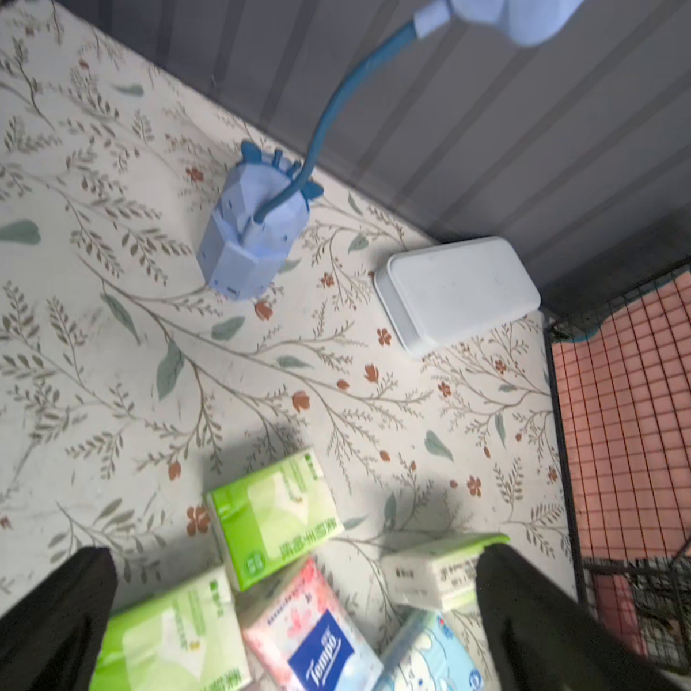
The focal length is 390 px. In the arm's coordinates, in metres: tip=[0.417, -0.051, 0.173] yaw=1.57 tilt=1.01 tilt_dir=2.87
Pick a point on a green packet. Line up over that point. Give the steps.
Green packet: at (276, 516)
Spot straight below the gripper: (181, 565)
Gap right in the image ≈ 0.046 m
Gap up in the image ≈ 0.024 m
Image right, in the arm's axes = (cos(yaw), sin(yaw)) = (cos(1.57), sin(1.57)) = (0.001, 1.000)
Image up, in the arm's axes = (-sin(yaw), cos(yaw)) = (-1.000, 0.001)
Move = gap right × image right + gap up × image up = 0.046 × (0.001, 1.000) + 0.024 × (-1.000, 0.001) = (-0.024, 0.046) m
Target = tip + move = (0.417, -0.051) + (-0.024, 0.046) = (0.393, -0.005) m
Distance to move = √((-0.024)² + 0.046²) = 0.052 m
Lined up before the move (within 0.02 m)? 0.052 ≥ 0.02, so no
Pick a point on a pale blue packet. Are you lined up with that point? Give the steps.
Pale blue packet: at (425, 660)
Spot straight below the gripper: (181, 565)
Gap right in the image ≈ 0.145 m
Gap up in the image ≈ -0.047 m
Image right, in the arm's axes = (cos(yaw), sin(yaw)) = (cos(1.57), sin(1.57)) = (0.001, 1.000)
Image up, in the arm's axes = (-sin(yaw), cos(yaw)) = (-1.000, 0.001)
Move = gap right × image right + gap up × image up = 0.145 × (0.001, 1.000) + (-0.047) × (-1.000, 0.001) = (0.047, 0.145) m
Target = tip + move = (0.417, -0.051) + (0.047, 0.145) = (0.464, 0.094) m
Distance to move = √(0.047² + 0.145²) = 0.152 m
Lined up (within 0.02 m)? 0.152 ≥ 0.02, so no
